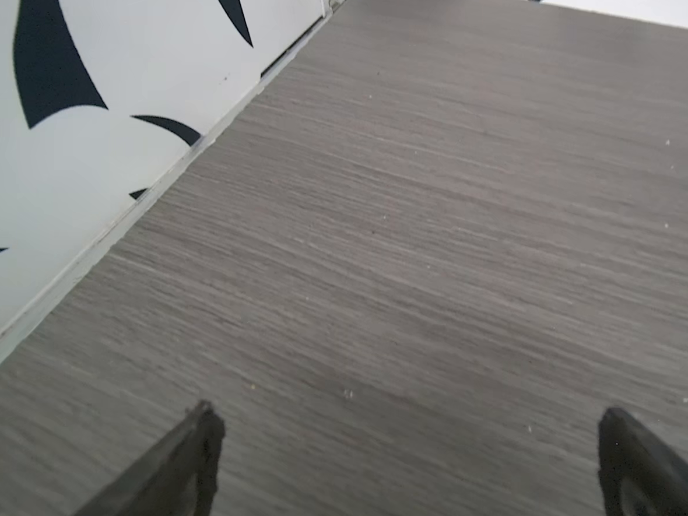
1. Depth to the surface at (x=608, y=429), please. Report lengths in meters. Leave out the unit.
0.087
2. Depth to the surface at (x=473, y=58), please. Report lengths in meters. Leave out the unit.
0.294
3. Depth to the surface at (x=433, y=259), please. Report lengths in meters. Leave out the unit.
0.197
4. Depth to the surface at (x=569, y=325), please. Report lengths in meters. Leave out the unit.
0.168
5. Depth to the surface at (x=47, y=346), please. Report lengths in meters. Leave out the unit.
0.201
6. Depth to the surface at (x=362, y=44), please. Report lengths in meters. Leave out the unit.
0.319
